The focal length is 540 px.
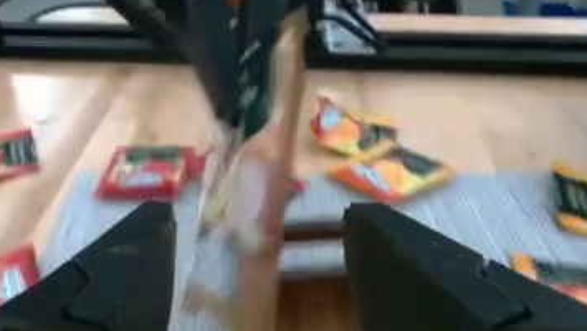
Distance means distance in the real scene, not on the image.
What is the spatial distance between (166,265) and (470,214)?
0.33 m

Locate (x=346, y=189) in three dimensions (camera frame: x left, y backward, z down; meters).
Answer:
(-0.037, -0.403, 0.017)

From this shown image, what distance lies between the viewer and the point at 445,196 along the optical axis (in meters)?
0.40

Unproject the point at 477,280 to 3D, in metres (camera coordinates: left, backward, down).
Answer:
(-0.023, -0.075, 0.015)

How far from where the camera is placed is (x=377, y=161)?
0.42 m

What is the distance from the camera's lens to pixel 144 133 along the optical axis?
458 mm

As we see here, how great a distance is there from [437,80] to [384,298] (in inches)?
19.78

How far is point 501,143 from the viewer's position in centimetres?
46.9

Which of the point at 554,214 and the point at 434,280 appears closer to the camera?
the point at 434,280

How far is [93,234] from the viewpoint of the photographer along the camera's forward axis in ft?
1.14

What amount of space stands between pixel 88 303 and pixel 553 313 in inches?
2.09

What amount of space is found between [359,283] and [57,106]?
18.14 inches

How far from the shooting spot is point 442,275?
76mm

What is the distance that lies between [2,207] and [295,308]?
224mm

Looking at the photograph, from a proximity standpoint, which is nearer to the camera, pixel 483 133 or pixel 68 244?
pixel 68 244

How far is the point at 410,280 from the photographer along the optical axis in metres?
0.08

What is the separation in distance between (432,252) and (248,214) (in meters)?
0.05

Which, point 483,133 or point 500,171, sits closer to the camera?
point 500,171

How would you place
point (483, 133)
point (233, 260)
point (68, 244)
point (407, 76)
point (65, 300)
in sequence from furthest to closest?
point (407, 76) > point (483, 133) > point (68, 244) > point (233, 260) > point (65, 300)

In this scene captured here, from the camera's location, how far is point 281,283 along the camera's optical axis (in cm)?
28.6

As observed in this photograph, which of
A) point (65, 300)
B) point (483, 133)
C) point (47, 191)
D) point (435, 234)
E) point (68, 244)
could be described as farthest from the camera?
point (483, 133)

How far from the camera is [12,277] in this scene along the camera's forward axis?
0.982ft

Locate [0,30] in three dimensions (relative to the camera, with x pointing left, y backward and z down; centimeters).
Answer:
(34.2, -57.7, -15.7)
